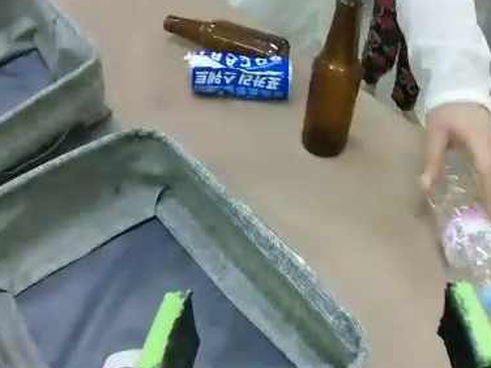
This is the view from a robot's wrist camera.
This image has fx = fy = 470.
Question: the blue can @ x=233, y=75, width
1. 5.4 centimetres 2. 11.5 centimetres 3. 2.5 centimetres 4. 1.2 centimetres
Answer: 1

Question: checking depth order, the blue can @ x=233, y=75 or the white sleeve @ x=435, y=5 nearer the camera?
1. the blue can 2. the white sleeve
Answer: 2

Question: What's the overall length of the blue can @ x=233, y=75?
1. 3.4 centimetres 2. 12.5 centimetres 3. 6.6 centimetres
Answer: 2

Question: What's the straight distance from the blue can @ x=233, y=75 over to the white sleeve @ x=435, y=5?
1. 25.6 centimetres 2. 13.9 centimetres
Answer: 1

